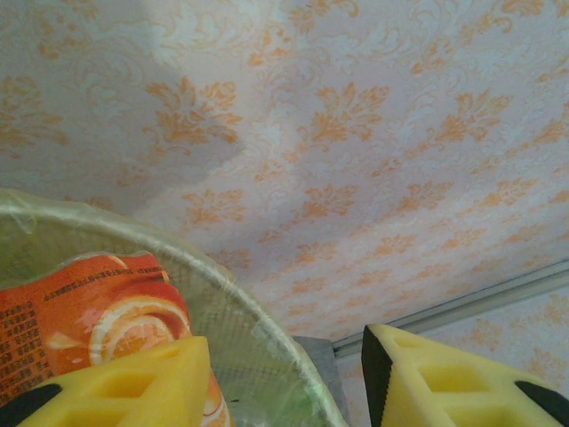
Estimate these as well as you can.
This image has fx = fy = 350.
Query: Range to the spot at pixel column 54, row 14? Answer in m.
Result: Looks like 0.142 metres.
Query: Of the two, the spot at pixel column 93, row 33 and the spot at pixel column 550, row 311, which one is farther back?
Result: the spot at pixel column 550, row 311
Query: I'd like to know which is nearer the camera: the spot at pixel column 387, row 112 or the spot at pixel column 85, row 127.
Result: the spot at pixel column 85, row 127
